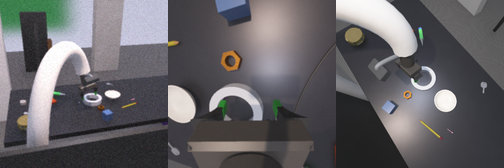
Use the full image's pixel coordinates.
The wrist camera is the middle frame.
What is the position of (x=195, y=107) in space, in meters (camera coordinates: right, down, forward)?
(-0.123, 0.052, 0.214)

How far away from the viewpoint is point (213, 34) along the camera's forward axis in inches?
7.25

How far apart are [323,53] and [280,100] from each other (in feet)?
0.35

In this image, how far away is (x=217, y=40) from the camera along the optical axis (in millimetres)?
186

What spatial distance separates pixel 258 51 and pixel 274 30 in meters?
0.04

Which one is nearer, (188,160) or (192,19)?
(192,19)

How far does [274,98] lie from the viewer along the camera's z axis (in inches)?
7.85

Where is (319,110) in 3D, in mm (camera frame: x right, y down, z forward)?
(126, 49, 191)

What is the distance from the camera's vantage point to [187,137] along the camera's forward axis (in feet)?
0.91

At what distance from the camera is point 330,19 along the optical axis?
150 mm

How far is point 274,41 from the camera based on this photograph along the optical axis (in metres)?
0.17

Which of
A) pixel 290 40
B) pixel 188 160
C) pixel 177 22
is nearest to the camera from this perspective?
pixel 290 40

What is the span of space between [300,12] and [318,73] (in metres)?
0.10

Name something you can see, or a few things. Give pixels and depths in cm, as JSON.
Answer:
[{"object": "key", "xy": [174, 149], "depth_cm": 29.8}, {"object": "nut", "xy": [226, 62], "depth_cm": 18.5}, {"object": "bowl", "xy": [177, 103], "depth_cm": 24.2}]

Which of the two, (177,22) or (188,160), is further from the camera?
(188,160)

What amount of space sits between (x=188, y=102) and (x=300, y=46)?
0.26m

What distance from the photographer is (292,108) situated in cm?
19.9

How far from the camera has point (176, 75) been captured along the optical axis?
0.732 ft
